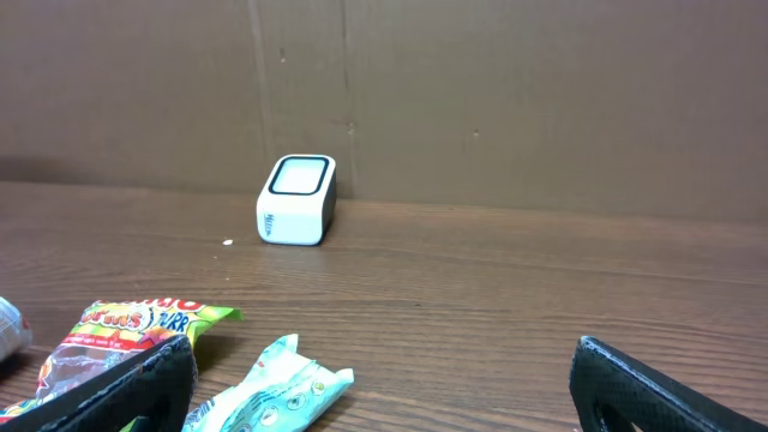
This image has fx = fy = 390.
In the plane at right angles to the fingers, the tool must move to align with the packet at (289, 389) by 6.2 centimeters to the left and 14.5 centimeters down.
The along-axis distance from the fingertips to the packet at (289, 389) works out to 11.7 centimeters.
